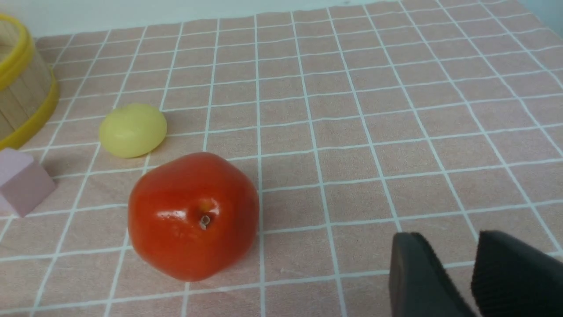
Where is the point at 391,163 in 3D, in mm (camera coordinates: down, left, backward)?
(-2, -82, -323)

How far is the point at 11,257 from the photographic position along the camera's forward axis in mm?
281

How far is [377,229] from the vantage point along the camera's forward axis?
278 millimetres

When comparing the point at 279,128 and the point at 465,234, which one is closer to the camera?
the point at 465,234

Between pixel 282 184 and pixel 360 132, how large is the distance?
0.296 feet

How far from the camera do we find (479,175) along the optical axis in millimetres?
307

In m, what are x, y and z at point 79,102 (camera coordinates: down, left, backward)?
(-0.066, 0.219, -0.418)

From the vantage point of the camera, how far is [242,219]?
23.0cm

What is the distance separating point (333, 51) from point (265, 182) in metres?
0.21

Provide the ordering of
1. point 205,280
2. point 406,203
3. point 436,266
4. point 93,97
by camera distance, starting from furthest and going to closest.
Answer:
point 93,97 > point 406,203 > point 205,280 > point 436,266

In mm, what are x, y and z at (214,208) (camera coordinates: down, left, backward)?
(23, 41, -216)

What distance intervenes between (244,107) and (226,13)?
0.21 metres

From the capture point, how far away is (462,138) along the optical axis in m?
0.34

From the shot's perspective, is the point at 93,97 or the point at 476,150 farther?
the point at 93,97

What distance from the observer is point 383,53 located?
444mm

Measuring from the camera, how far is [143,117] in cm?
33.8

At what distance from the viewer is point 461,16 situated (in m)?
0.49

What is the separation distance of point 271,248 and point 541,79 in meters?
0.32

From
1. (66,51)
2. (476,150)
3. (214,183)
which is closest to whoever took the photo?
(214,183)

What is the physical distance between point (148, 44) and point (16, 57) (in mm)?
167

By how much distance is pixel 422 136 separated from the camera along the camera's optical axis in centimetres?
34.4

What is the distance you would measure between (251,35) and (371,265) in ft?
1.13

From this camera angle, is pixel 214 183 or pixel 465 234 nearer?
pixel 214 183
